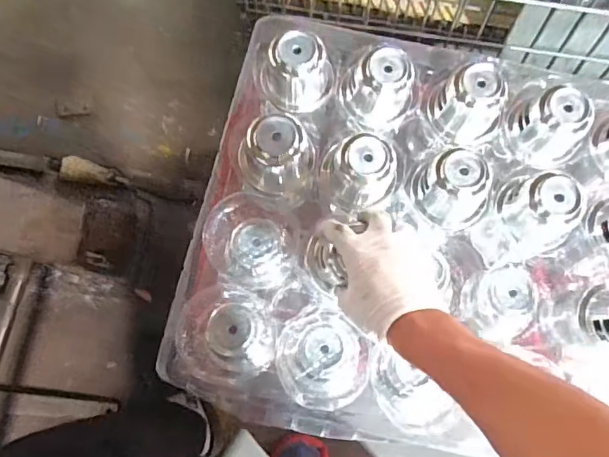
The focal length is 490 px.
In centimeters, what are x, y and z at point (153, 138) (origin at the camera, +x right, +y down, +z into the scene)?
(-32.7, -19.6, 107.6)

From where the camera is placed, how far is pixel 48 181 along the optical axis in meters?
0.83

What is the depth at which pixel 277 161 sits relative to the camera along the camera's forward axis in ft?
1.86

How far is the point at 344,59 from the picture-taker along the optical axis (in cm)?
61.3

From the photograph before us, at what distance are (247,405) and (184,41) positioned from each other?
799mm

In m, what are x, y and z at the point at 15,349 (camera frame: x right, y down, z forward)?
(-0.558, 0.233, 0.973)

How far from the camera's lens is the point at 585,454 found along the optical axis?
29.5 cm

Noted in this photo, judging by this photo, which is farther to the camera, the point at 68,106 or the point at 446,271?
the point at 68,106

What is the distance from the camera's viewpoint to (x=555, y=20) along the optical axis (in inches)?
31.35

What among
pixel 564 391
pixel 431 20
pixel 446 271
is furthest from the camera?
pixel 431 20

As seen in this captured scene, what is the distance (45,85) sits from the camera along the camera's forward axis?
1054 millimetres

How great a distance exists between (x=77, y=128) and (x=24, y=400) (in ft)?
1.81

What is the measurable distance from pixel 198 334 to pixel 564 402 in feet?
1.28

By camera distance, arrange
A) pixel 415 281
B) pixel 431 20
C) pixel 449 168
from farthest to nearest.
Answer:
pixel 431 20
pixel 449 168
pixel 415 281

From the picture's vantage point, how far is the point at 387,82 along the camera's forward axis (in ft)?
1.83

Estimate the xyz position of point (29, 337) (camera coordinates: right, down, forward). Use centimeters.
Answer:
(-53.4, 21.2, 97.8)

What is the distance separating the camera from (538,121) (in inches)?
21.88

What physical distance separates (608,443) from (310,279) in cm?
33.3

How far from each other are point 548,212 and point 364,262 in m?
0.23

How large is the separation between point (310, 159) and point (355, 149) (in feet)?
0.28

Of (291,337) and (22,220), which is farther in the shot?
(22,220)

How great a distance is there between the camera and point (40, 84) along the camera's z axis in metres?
1.05
